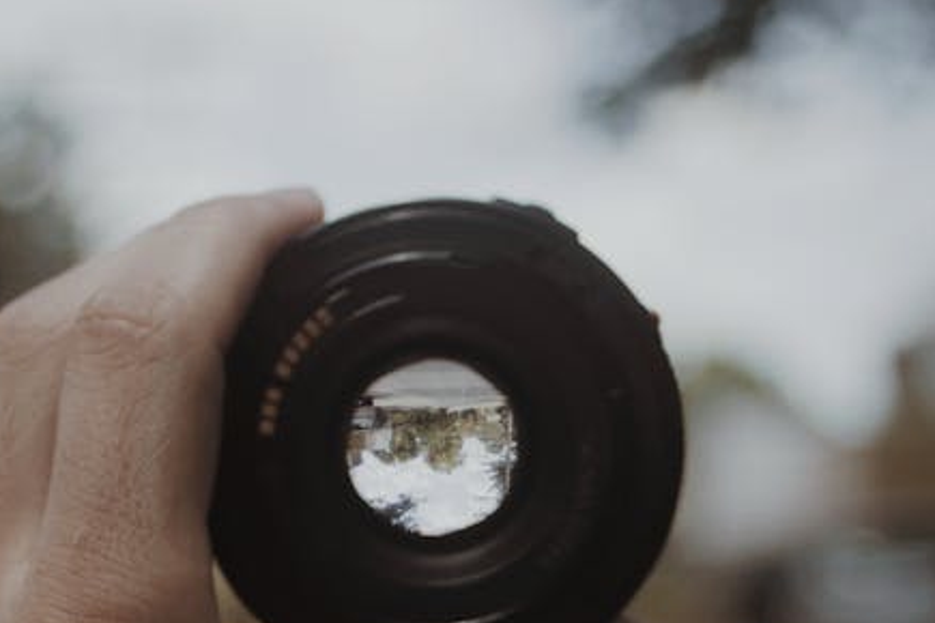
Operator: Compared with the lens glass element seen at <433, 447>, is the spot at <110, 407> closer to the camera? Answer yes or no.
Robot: yes
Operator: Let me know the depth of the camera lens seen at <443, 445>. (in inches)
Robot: 14.2 in
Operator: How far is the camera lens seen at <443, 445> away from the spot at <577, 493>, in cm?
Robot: 2.1 cm
